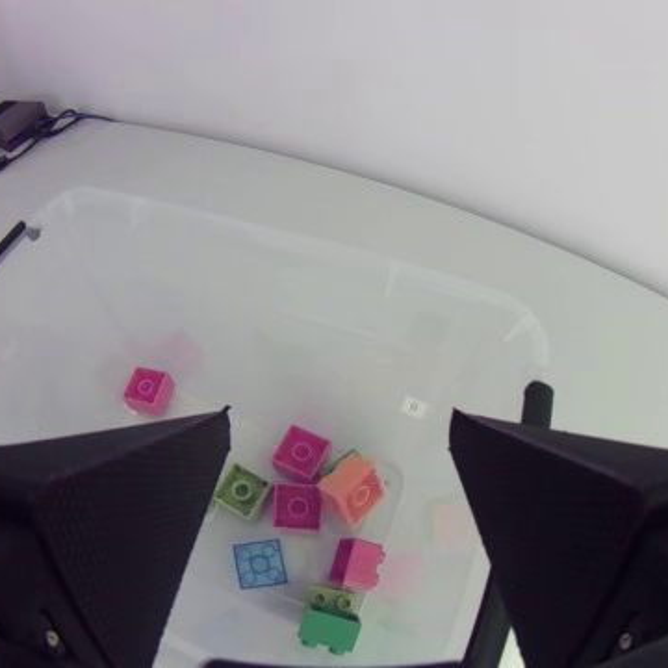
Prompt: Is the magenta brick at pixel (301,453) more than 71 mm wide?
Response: Nope

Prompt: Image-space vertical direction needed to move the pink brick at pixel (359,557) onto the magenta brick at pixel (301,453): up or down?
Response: up

